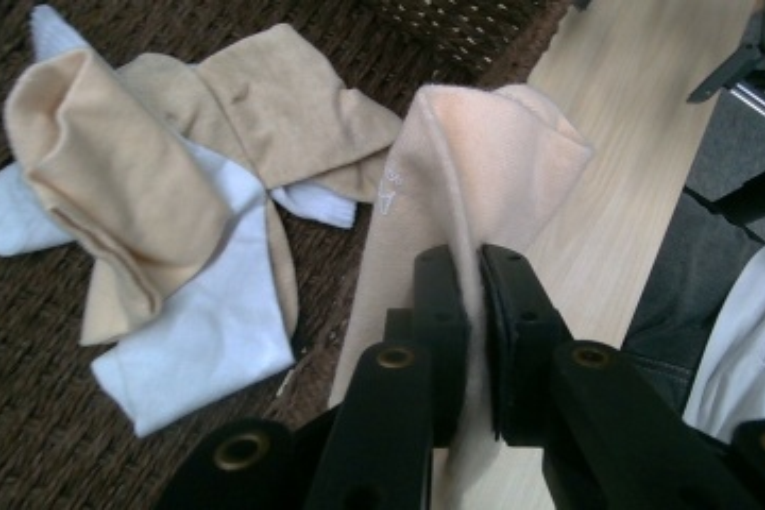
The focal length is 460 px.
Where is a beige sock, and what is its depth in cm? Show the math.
Pixel: (120, 185)
Edge pixels: (75, 52), (163, 298)
Apparent span = sqrt((163 - 75)^2 + (298 - 52)^2) = 261 px
Physical span: about 10.9 cm
Depth = focal length * physical span / apparent span = 460 * 10.9 / 261 = 19.2 cm
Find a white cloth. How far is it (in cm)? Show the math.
Pixel: (211, 347)
Edge pixels: (164, 423), (265, 203)
Apparent span = sqrt((265 - 164)^2 + (423 - 203)^2) = 242 px
Physical span: about 12.0 cm
Depth = focal length * physical span / apparent span = 460 * 12.0 / 242 = 22.8 cm
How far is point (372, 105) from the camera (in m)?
0.26
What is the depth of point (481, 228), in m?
0.12
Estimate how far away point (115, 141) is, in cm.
19.6
